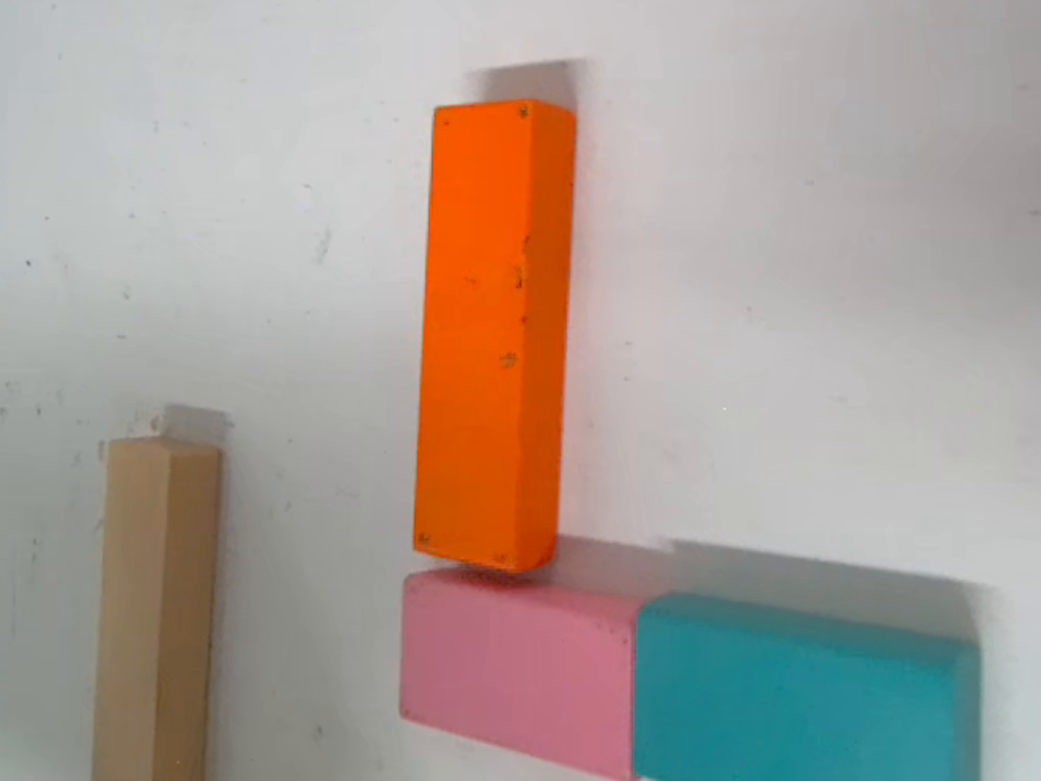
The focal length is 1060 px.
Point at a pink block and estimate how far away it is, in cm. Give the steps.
Pixel: (517, 673)
Endpoints: (512, 749), (531, 579)
Size in pixels = √((531 − 512)² + (749 − 579)²) = 171 px
Real size ≈ 3.0 cm
Depth = focal length × real size / size in pixels = 1060 × 3.0 / 171 = 18.6 cm
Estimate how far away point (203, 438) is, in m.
0.271
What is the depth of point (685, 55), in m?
0.199
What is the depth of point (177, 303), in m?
0.278
